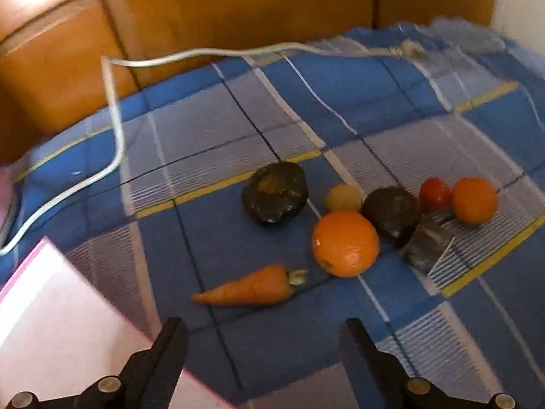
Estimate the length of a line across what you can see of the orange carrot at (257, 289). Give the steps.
Real size ≈ 5.7 cm
Opposite edges: (216, 305), (306, 271)
Apparent size = √((306 - 216)² + (305 - 271)²) = 96 px
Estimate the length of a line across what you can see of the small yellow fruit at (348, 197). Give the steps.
Real size ≈ 2.5 cm
Opposite edges: (325, 198), (361, 197)
Apparent size = √((361 - 325)² + (198 - 197)²) = 36 px
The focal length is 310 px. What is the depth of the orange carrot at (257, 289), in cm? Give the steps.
Distance from the camera = focal length × real size / apparent size = 310 × 5.7 / 96 = 18.4 cm
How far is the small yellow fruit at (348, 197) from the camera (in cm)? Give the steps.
Distance from the camera = focal length × real size / apparent size = 310 × 2.5 / 36 = 21.5 cm
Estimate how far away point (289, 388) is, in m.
0.158
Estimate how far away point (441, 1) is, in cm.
38.9
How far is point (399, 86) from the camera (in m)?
0.292
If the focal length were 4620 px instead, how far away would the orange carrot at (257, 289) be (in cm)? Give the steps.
Distance from the camera = focal length × real size / apparent size = 4620 × 5.7 / 96 = 274.3 cm
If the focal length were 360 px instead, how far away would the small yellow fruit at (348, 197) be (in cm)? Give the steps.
Distance from the camera = focal length × real size / apparent size = 360 × 2.5 / 36 = 25.0 cm
